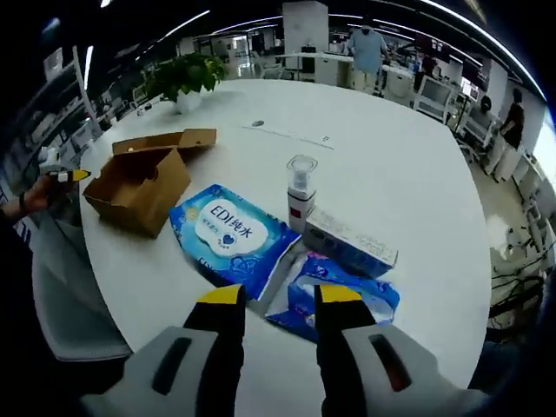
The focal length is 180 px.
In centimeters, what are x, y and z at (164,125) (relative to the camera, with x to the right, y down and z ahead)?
(-50.6, -35.4, 63.8)

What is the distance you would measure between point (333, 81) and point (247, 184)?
302.5 centimetres

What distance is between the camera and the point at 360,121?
496 mm

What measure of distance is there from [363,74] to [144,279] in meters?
2.865

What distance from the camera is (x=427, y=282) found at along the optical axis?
19.1 centimetres

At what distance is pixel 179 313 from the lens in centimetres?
19.8

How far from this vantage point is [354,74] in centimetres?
194.1

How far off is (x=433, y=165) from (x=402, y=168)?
5.08 inches

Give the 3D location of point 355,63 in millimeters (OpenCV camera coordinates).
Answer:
(1062, -1962, 1798)

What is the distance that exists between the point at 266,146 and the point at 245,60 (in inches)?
214.09

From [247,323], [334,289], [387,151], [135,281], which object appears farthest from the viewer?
[387,151]

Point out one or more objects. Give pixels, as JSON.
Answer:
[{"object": "open shoe box", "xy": [139, 187]}]

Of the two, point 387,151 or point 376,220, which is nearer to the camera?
point 376,220

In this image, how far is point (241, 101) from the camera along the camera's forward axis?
67.8 cm

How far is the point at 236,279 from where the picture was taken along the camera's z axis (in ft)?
0.611

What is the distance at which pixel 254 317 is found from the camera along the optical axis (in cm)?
19.7

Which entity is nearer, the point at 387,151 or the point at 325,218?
the point at 325,218

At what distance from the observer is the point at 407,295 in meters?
0.188
